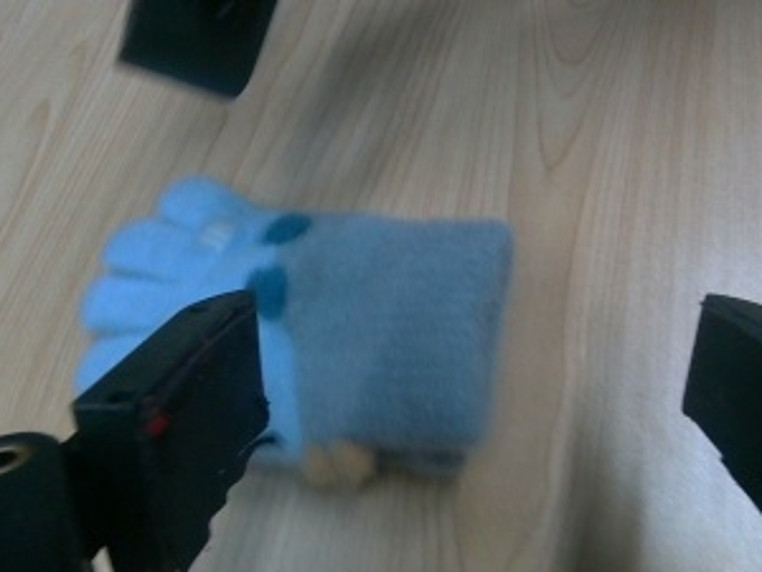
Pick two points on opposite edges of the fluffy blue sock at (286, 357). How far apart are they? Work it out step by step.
Real size ≈ 6.6 cm
Opposite edges: (271, 459), (307, 215)
Size in the image = √((307 - 271)² + (459 - 215)²) = 247 px
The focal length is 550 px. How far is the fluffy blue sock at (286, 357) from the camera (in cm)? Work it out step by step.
Depth = focal length · real size / size in the image = 550 · 6.6 / 247 = 14.7 cm
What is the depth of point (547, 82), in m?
0.193
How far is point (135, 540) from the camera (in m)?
0.069
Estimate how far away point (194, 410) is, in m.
0.075
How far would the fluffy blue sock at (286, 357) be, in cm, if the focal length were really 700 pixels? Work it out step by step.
Depth = focal length · real size / size in the image = 700 · 6.6 / 247 = 18.7 cm
